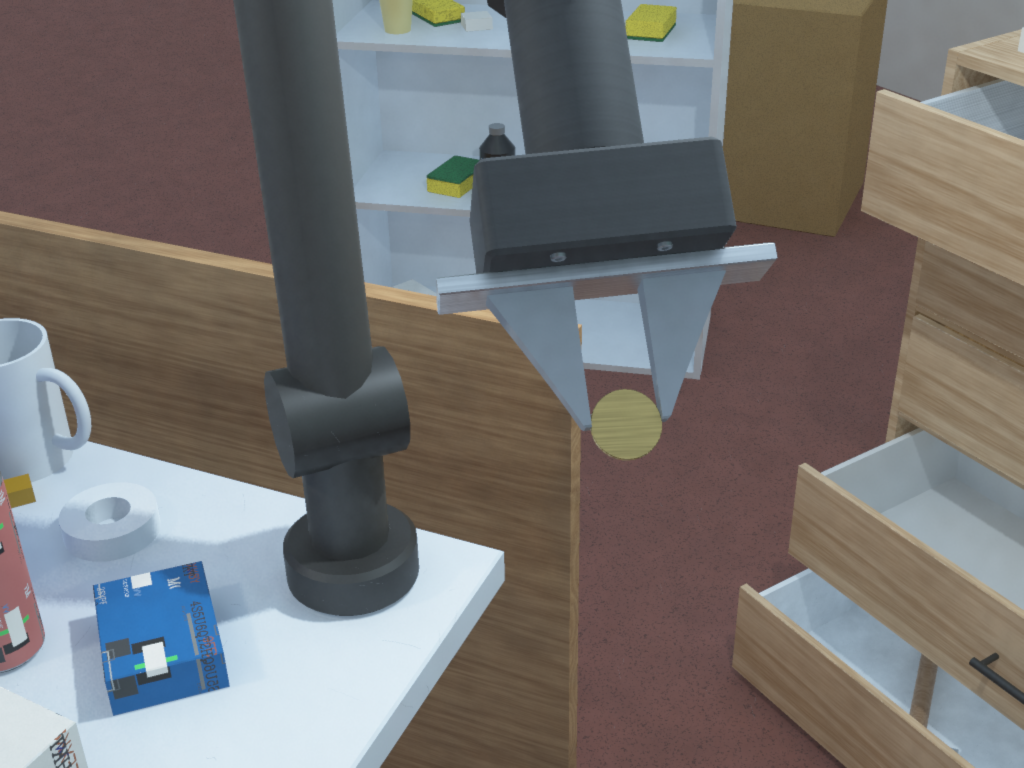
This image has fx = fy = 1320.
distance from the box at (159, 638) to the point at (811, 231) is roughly 2500 millimeters
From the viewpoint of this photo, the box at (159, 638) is 815 millimeters away.
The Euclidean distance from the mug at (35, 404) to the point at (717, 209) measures 713 millimeters.
